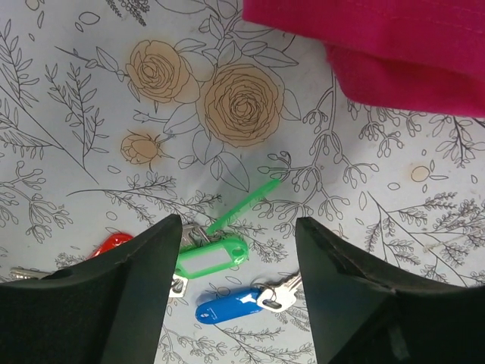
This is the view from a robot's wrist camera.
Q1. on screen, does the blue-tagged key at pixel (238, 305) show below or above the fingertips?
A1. below

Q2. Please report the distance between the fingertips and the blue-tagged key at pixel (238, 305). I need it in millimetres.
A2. 74 mm

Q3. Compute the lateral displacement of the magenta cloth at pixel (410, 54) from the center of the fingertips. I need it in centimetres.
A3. 5.8 cm to the right

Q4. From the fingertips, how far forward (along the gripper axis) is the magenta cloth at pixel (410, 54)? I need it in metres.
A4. 0.012 m

